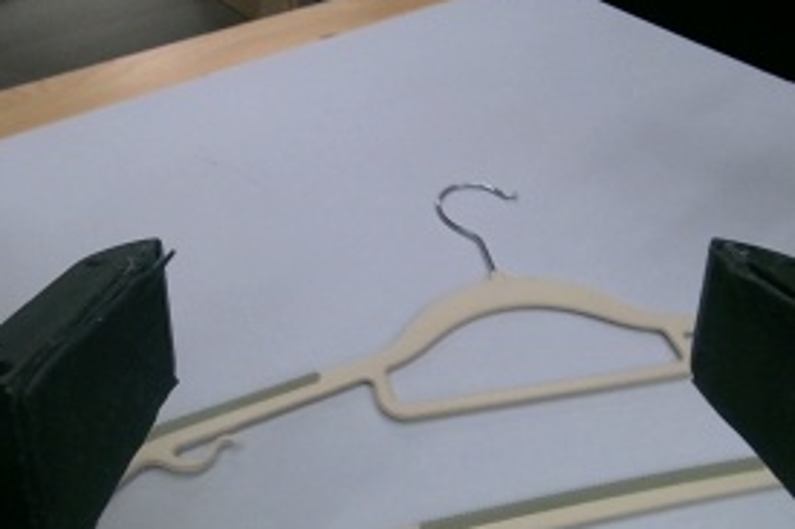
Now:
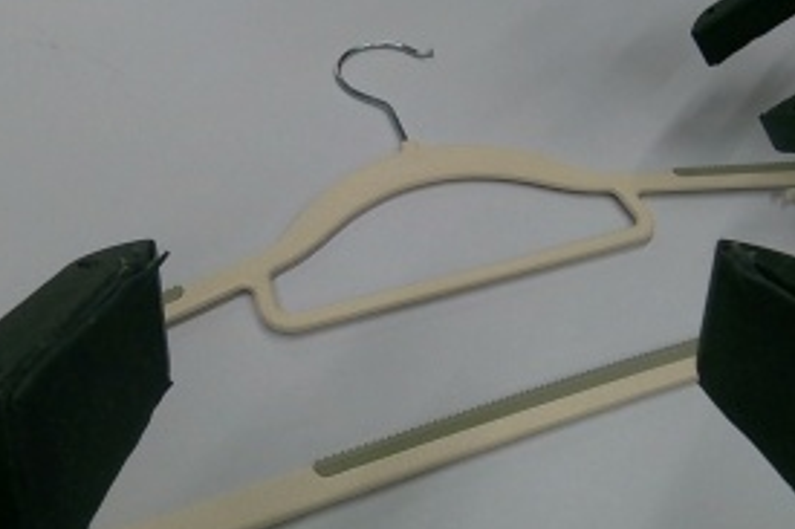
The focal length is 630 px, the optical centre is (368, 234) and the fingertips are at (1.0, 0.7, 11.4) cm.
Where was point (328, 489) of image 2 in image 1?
out of view
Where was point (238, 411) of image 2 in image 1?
[360, 478]
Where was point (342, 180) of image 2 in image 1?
[443, 299]
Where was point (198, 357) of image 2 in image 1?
[327, 432]
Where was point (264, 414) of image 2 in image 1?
[381, 483]
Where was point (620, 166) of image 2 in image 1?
[670, 308]
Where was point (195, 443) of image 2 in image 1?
[326, 500]
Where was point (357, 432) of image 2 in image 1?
[454, 504]
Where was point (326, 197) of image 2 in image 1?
[430, 312]
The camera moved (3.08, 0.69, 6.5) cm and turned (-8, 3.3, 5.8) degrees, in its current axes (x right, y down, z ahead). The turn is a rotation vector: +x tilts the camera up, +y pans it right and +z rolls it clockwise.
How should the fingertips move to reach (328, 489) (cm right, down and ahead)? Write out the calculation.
Same point in image 1: out of view, so can't triangulate
Depth ≈ 17.6 cm
Right of the camera = (x - centre x) · depth / focal length = (328 - 368) · 17.6 / 630 = -1.1 cm
Down from the camera = (y - centre y) · depth / focal length = (489 - 234) · 17.6 / 630 = 7.1 cm
From the fingertips = (right, down, depth) - fingertips = (-1.1, 7.1, 17.6) - (1.0, 0.7, 11.4) = (-2.1, 6.4, 6.2) cm
Is that point where the fingertips would close? no
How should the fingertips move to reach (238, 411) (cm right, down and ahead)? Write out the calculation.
Same point in image 1: (360, 478)
Lens distortion: small
With the camera's turn undone = (360, 478) rotated by (8, -3.3, -5.8) degrees = (344, 383)
Shift in x = 344 - 238 = 106 px
Pixels from centre = 344 - 368 = -24 px
Depth = (focal length · move right - pixels from centre · move ahead) / shift = (630 · 3.08 - (-24) · 6.5) / 106 = (1940.4 - (-156)) / 106 = 2096.4 / 106 = 19.8 cm
Right of the camera = (x - centre x) · depth / focal length = (238 - 368) · 19.8 / 630 = -4.1 cm
Down from the camera = (y - centre y) · depth / focal length = (411 - 234) · 19.8 / 630 = 5.6 cm
From the fingertips = (right, down, depth) - fingertips = (-4.1, 5.6, 19.8) - (1.0, 0.7, 11.4) = (-5.1, 4.9, 8.4) cm
Is that point where the fingertips would close? no
